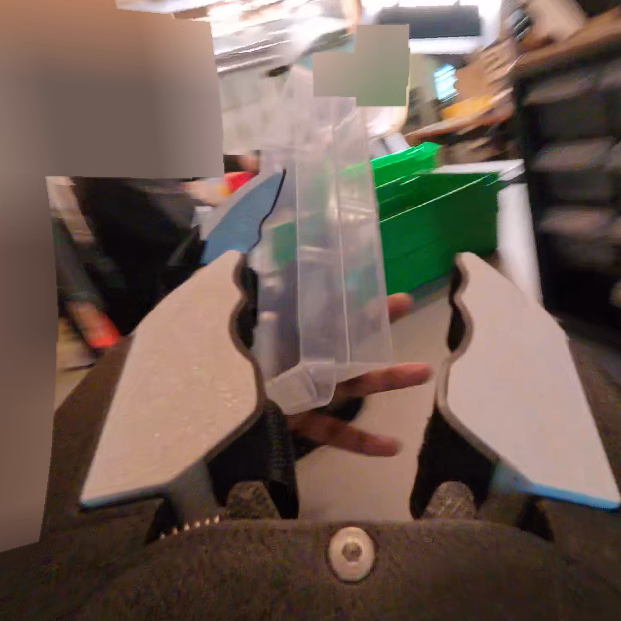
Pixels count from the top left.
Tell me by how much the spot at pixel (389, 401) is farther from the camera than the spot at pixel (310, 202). The spot at pixel (389, 401) sits 167 millimeters further back.
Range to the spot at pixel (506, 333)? Roughly 88 millimeters.
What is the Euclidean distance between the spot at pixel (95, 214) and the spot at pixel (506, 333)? I get 1025 millimeters.
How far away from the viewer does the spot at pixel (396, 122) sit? Estimated at 1090 millimeters.
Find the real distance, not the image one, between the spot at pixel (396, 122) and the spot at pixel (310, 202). It's about 1086 millimeters.
